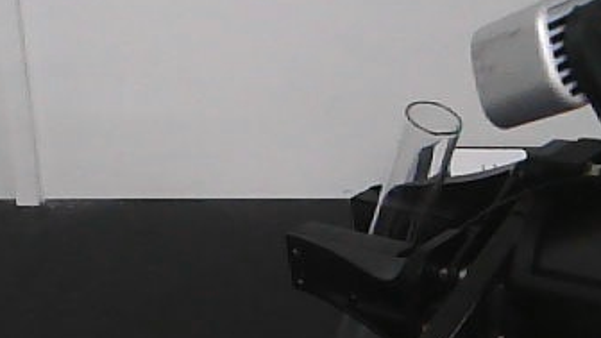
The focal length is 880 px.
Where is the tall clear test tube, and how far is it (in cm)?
(439, 124), 96.7 cm
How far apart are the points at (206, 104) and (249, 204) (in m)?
0.129
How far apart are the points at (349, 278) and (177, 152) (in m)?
0.721
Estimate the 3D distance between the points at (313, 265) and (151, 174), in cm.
72.3
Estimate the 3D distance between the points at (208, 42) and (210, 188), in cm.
17.7
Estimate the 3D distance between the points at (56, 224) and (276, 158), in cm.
25.3
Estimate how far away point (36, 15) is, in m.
0.911
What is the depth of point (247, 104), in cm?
95.9
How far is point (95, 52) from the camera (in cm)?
93.6
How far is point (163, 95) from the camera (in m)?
0.956
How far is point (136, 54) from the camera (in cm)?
93.5
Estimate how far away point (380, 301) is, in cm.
27.0
